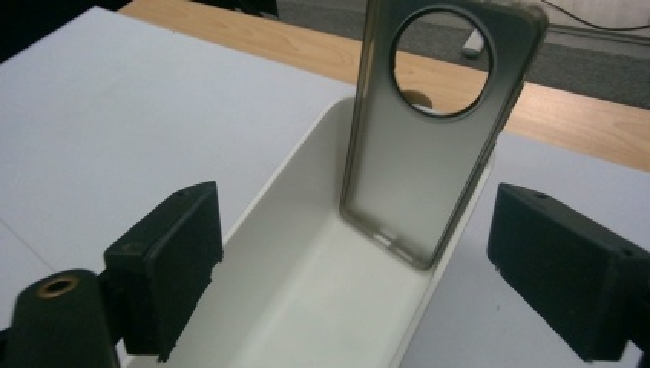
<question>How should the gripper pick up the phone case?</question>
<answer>Grip it gently by its side edges and lift it straight up, so that it doesn't bend or catch on the container.</answer>
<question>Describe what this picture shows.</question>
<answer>Between two dark gripper fingers, a see-through grey phone case with a round camera hole stands upright in a white open container on a table.</answer>
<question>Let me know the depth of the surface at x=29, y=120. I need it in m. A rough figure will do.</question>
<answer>It's roughly 0.40 m from the lens.</answer>
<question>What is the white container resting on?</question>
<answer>A pale table top</answer>
